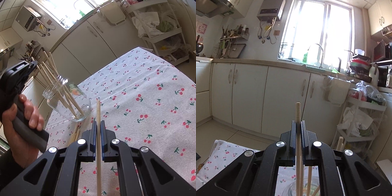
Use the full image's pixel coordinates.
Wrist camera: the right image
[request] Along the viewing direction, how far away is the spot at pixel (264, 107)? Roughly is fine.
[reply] It's roughly 93 cm from the lens.
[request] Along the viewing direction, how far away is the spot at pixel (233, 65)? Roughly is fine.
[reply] It's roughly 87 cm from the lens.
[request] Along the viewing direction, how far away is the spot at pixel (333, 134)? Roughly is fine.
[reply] It's roughly 91 cm from the lens.
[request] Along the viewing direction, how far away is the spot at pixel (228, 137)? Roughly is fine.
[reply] It's roughly 85 cm from the lens.
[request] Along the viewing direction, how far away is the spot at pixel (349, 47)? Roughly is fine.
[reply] It's roughly 135 cm from the lens.
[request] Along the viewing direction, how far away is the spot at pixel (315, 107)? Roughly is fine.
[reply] It's roughly 89 cm from the lens.
